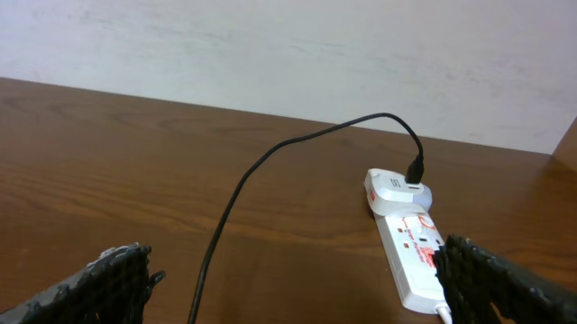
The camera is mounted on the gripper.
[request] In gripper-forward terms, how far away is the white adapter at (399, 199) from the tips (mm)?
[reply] 213
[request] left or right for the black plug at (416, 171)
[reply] right
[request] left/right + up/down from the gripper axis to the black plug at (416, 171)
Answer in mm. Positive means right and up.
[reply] [149, -81]
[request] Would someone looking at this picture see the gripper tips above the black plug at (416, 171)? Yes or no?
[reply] no
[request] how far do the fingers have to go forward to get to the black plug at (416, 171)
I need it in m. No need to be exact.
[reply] 0.23
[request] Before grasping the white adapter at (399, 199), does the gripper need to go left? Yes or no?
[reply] no
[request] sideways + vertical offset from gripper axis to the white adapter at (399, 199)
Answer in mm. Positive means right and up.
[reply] [128, -107]
